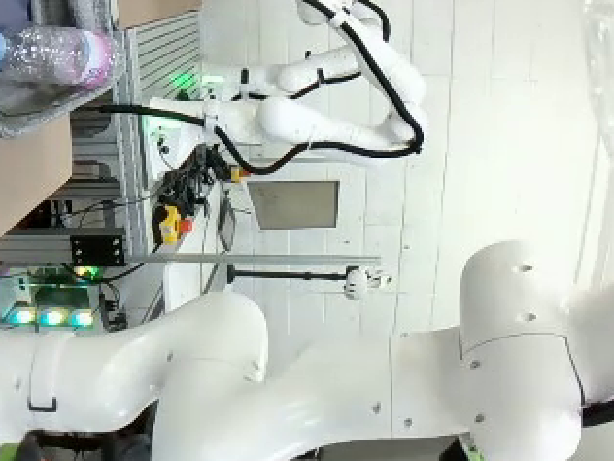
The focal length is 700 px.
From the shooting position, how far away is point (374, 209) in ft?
10.66

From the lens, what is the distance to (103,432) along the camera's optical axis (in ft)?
2.31

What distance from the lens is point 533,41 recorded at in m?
3.04

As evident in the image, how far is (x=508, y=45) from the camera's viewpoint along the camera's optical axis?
3053 millimetres

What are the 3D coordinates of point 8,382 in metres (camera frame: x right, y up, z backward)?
(-0.308, -0.157, -0.676)

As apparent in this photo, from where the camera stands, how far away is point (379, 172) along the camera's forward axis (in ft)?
10.52

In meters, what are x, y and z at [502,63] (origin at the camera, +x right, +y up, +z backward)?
(0.896, 0.755, -3.075)

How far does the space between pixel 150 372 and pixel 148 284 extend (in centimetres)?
96.7

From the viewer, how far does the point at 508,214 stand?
3.25m

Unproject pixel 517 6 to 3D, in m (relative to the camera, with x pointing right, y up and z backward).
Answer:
(0.972, 1.005, -3.008)

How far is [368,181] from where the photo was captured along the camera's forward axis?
10.565 ft

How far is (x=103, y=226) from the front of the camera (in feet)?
5.34

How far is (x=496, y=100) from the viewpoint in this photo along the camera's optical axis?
311.4cm
